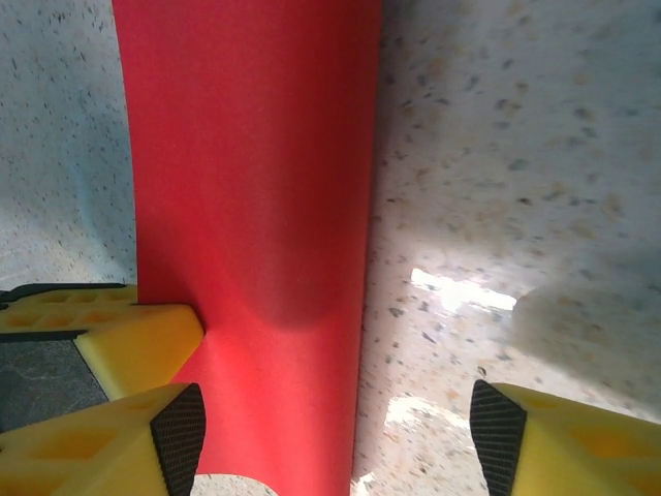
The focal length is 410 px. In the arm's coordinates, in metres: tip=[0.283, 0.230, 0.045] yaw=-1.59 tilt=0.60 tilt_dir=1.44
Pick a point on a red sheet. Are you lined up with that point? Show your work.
Red sheet: pixel (251, 92)
Spot straight below the gripper: (407, 327)
Gap right in the image ~ -0.036 m
Gap up in the image ~ 0.065 m
Image right, in the arm's axes = (cos(yaw), sin(yaw)) = (cos(-1.59), sin(-1.59)) = (-0.019, -1.000)
Image up, in the arm's axes = (-sin(yaw), cos(yaw)) = (1.000, -0.019)
Move = gap right * image right + gap up * image up = -0.036 * (-0.019, -1.000) + 0.065 * (1.000, -0.019) = (0.066, 0.035) m
Target = tip + move = (0.283, 0.230) + (0.066, 0.035) = (0.349, 0.265) m
Distance to move = sqrt(0.066**2 + 0.035**2) = 0.075 m
Lined up (within 0.02 m)? 0.075 >= 0.02, so no
